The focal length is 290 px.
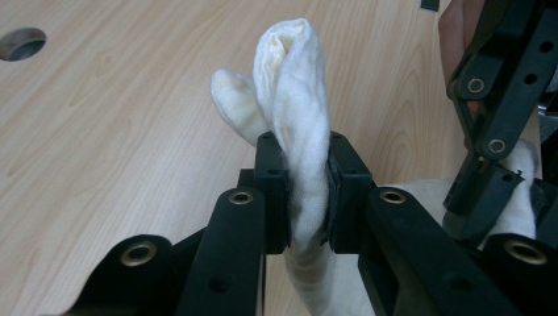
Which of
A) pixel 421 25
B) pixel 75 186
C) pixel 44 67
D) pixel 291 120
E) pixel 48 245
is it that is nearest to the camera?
pixel 291 120

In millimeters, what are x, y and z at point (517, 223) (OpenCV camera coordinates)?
(82, 22, 98)

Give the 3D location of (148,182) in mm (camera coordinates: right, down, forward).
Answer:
(-107, 20, 233)

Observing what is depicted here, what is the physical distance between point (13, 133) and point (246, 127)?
10.28 inches

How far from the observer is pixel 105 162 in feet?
0.788

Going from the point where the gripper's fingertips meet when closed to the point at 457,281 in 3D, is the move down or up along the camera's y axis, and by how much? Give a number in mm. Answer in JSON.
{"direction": "down", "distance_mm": 20}

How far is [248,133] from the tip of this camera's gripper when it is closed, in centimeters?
2.6

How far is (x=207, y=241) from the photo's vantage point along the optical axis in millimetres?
60

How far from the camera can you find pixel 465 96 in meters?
0.103

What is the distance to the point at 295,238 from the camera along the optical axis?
0.298 ft

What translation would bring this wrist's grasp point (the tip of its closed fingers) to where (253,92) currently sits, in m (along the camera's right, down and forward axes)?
(-0.020, -0.028, 0.002)

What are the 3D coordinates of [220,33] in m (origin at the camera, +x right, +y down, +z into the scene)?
(-0.064, -0.136, 0.310)

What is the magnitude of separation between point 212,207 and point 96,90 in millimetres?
170

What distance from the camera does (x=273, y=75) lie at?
10.3cm

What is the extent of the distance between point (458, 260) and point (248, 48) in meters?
0.289

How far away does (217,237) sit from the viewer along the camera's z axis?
0.201 ft

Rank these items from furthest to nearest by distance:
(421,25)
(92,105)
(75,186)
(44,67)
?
(421,25) > (44,67) > (92,105) > (75,186)

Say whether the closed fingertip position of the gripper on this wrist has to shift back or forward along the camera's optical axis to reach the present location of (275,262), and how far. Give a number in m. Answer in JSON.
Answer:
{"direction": "forward", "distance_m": 0.095}

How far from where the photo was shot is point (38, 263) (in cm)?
20.4

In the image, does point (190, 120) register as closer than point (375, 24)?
Yes

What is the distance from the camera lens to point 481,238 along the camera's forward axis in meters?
0.106

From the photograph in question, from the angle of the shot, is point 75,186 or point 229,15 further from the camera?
point 229,15

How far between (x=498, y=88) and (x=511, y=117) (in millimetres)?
11

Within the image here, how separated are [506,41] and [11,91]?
1.242 ft

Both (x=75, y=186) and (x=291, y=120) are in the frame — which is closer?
(x=291, y=120)

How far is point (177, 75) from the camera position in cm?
28.3

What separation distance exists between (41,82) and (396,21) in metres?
0.378
